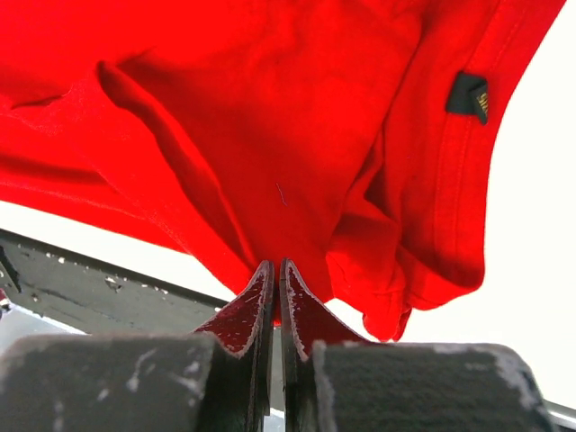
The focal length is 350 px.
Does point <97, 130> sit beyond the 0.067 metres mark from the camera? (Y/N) Y
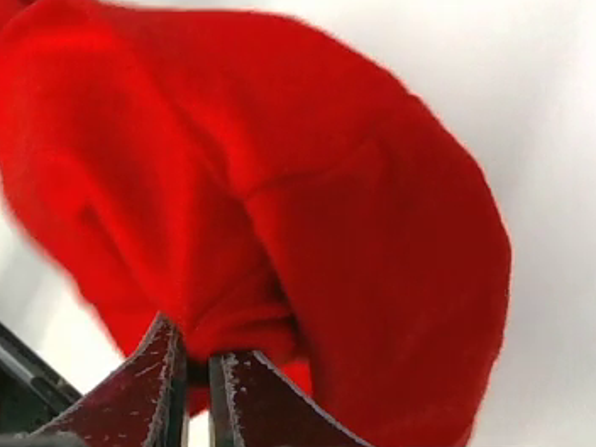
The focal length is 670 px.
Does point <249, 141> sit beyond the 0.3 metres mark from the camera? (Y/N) N
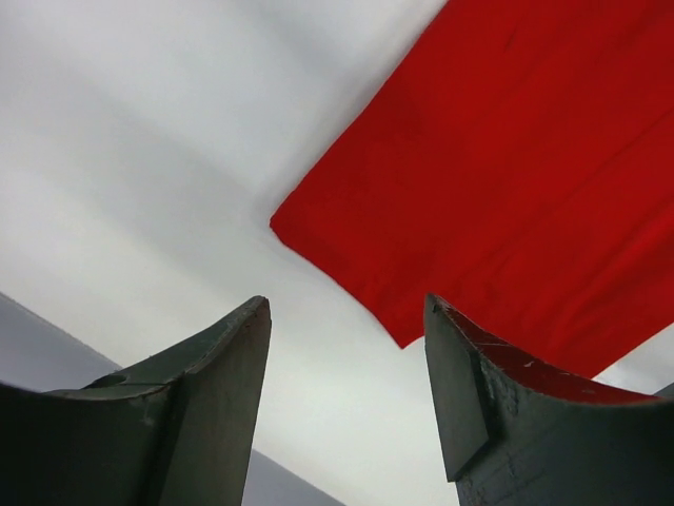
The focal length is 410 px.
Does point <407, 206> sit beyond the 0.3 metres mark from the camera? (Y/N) N
